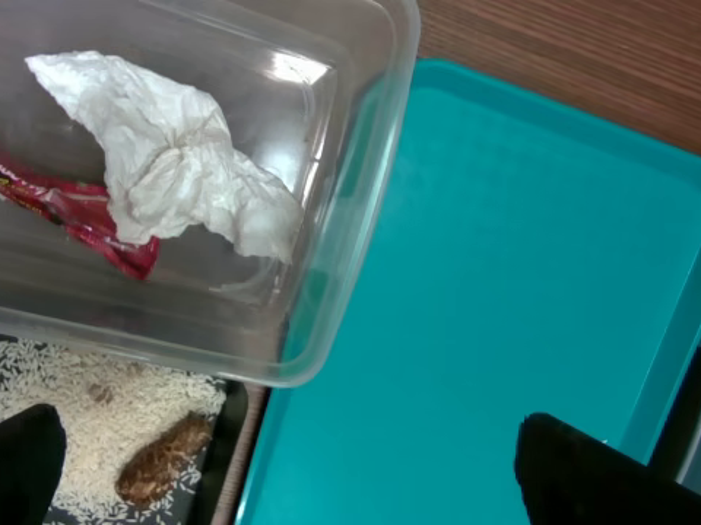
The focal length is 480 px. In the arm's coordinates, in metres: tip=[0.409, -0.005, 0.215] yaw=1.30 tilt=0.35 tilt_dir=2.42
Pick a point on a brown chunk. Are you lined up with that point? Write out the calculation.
Brown chunk: pixel (149, 474)
Spot straight below the gripper: (237, 268)
Error right in the image: about -0.057 m
Error up in the image: about -0.131 m
Image right, in the arm's axes = (cos(yaw), sin(yaw)) = (cos(1.30), sin(1.30)) = (0.267, 0.964)
Image up, in the arm's axes = (-sin(yaw), cos(yaw)) = (-0.964, 0.267)
Move = error right * image right + error up * image up = -0.057 * (0.267, 0.964) + (-0.131) * (-0.964, 0.267) = (0.111, -0.090) m
New position = tip + move = (0.409, -0.005) + (0.111, -0.090) = (0.520, -0.095) m
Length of the move = sqrt(0.111^2 + (-0.090)^2) = 0.143 m
Lined up (within 0.02 m)? 0.143 >= 0.02, so no
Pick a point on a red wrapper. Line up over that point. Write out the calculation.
Red wrapper: pixel (72, 203)
Spot straight below the gripper: (237, 268)
Error right in the image: about -0.090 m
Error up in the image: about 0.041 m
Image right, in the arm's axes = (cos(yaw), sin(yaw)) = (cos(1.30), sin(1.30)) = (0.267, 0.964)
Image up, in the arm's axes = (-sin(yaw), cos(yaw)) = (-0.964, 0.267)
Move = error right * image right + error up * image up = -0.090 * (0.267, 0.964) + 0.041 * (-0.964, 0.267) = (-0.064, -0.076) m
New position = tip + move = (0.409, -0.005) + (-0.064, -0.076) = (0.345, -0.081) m
Length of the move = sqrt((-0.064)^2 + (-0.076)^2) = 0.099 m
Lined up before moving (within 0.02 m)? 0.099 >= 0.02, so no
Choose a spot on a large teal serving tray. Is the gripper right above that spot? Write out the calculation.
Large teal serving tray: pixel (561, 226)
Spot straight below the gripper: (237, 268)
Error right in the image: about 0.232 m
Error up in the image: about 0.027 m
Image right, in the arm's axes = (cos(yaw), sin(yaw)) = (cos(1.30), sin(1.30)) = (0.267, 0.964)
Image up, in the arm's axes = (-sin(yaw), cos(yaw)) = (-0.964, 0.267)
Move = error right * image right + error up * image up = 0.232 * (0.267, 0.964) + 0.027 * (-0.964, 0.267) = (0.036, 0.231) m
New position = tip + move = (0.409, -0.005) + (0.036, 0.231) = (0.445, 0.226) m
Length of the move = sqrt(0.036^2 + 0.231^2) = 0.234 m
Lined up (within 0.02 m)? 0.234 >= 0.02, so no
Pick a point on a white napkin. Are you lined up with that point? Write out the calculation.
White napkin: pixel (181, 181)
Spot straight below the gripper: (237, 268)
Error right in the image: about -0.031 m
Error up in the image: about 0.054 m
Image right, in the arm's axes = (cos(yaw), sin(yaw)) = (cos(1.30), sin(1.30)) = (0.267, 0.964)
Image up, in the arm's axes = (-sin(yaw), cos(yaw)) = (-0.964, 0.267)
Move = error right * image right + error up * image up = -0.031 * (0.267, 0.964) + 0.054 * (-0.964, 0.267) = (-0.060, -0.015) m
New position = tip + move = (0.409, -0.005) + (-0.060, -0.015) = (0.349, -0.020) m
Length of the move = sqrt((-0.060)^2 + (-0.015)^2) = 0.062 m
Lined up (within 0.02 m)? 0.062 >= 0.02, so no
